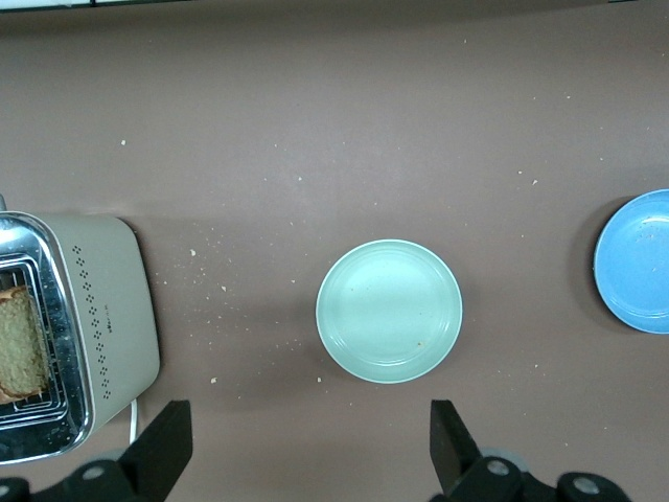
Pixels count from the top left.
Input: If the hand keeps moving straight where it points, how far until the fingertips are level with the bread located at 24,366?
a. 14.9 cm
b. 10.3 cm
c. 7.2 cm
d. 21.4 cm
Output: d
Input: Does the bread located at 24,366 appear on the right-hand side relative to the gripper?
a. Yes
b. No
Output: b
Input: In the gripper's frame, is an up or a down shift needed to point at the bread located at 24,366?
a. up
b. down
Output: b
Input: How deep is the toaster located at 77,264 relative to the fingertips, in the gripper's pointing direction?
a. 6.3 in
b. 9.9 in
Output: b
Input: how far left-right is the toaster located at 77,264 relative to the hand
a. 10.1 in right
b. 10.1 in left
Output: b
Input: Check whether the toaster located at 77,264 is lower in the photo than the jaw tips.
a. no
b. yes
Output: a
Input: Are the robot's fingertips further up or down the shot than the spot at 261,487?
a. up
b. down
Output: a
